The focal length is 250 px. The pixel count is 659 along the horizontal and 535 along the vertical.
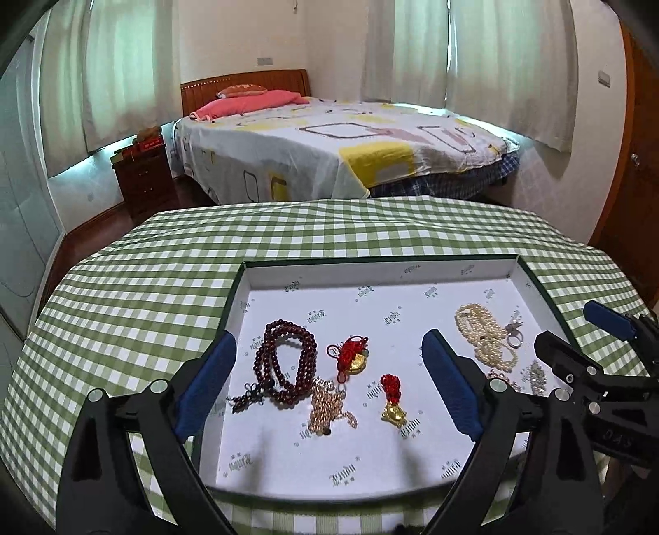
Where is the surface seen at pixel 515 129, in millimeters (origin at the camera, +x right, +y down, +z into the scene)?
(1109, -819, 1055)

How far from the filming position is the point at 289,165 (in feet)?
1.853

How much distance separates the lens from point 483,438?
4.7 centimetres

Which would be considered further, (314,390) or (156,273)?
(156,273)

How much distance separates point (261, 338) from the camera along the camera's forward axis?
220 millimetres

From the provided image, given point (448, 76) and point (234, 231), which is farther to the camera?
point (448, 76)

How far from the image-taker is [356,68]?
1762 millimetres

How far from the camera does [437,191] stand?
2.324 ft

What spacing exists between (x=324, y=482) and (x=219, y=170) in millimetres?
1111

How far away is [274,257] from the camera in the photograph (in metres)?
0.317

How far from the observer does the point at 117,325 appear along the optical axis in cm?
22.0

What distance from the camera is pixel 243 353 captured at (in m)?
0.207

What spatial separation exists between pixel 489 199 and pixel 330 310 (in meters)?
1.738

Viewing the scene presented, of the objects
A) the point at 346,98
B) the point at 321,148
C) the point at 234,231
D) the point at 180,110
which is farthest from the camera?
the point at 346,98

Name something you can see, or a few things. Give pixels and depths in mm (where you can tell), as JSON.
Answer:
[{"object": "bed", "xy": [330, 140], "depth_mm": 538}, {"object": "shallow white-lined box", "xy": [523, 284], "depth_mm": 245}, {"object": "wooden nightstand", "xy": [144, 173], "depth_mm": 1455}, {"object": "tablecloth", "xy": [165, 268], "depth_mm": 302}, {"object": "wooden door", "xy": [639, 165]}, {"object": "gold chain", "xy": [328, 408]}]

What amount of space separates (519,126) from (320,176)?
142.7cm

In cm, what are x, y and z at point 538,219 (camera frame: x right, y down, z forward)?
(50.3, -11.0, 45.2)

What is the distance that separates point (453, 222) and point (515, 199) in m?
1.395
